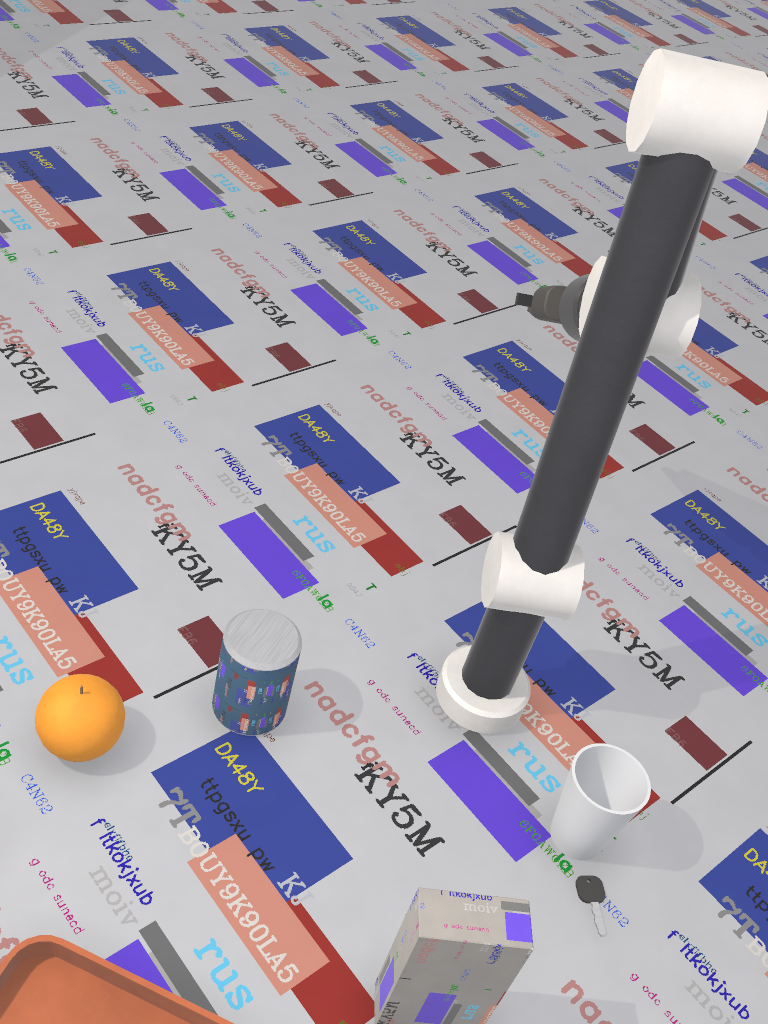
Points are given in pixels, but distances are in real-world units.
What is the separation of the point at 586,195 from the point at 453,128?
31.7 centimetres

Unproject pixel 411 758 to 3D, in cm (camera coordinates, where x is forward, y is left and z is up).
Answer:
(109.7, -2.7, -24.5)

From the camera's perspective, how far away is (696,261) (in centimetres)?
202.6

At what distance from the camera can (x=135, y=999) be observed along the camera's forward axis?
87.2 cm

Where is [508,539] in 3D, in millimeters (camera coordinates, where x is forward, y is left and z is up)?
(1020, -115, -25)

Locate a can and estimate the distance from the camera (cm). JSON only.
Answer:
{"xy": [256, 671], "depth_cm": 100.5}

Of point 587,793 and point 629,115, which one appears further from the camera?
point 587,793

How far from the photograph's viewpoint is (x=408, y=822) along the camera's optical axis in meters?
1.04

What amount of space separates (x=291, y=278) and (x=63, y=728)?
0.92 metres

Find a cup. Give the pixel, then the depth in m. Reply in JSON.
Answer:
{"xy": [607, 788], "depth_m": 1.056}

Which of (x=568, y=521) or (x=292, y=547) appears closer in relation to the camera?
(x=568, y=521)

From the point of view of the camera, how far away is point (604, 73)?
265.7cm

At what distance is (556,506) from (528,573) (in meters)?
0.07

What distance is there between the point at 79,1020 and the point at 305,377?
2.928 ft

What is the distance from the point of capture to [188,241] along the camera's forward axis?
1714mm

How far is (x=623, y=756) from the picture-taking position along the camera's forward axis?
1031 millimetres

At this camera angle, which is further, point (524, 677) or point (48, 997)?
point (524, 677)

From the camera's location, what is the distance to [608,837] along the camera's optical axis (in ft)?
3.34

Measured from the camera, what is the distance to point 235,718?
105.7cm
